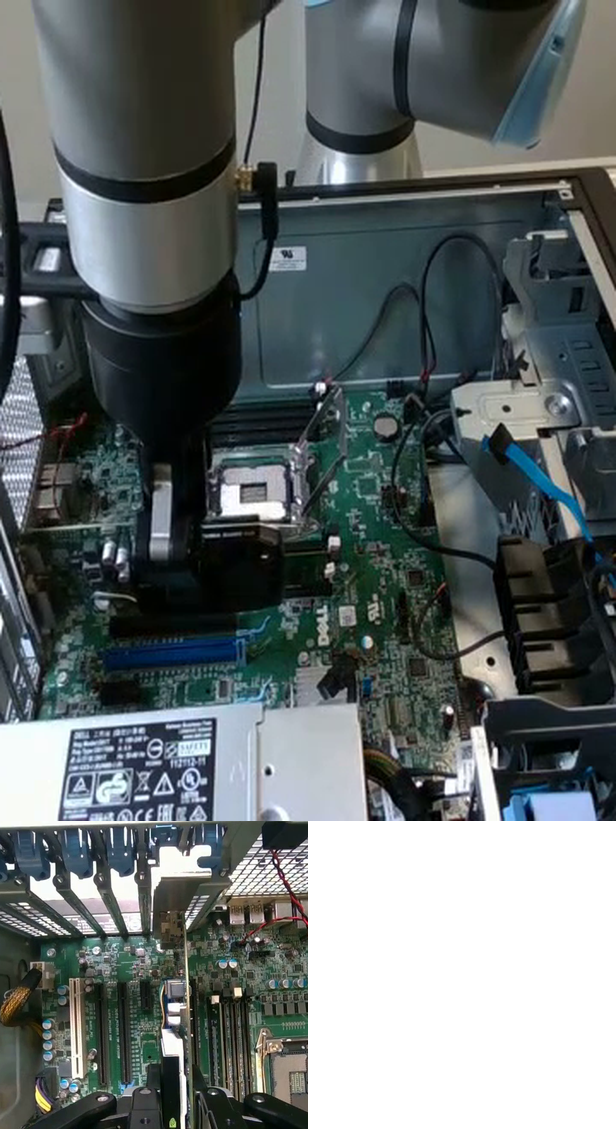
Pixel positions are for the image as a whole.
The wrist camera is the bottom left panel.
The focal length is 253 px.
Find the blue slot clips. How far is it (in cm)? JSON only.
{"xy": [78, 854], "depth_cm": 11.1}
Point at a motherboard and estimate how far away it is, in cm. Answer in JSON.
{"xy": [135, 1033], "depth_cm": 23.0}
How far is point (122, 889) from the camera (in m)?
0.14
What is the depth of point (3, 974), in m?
0.18
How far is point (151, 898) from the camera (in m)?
0.14
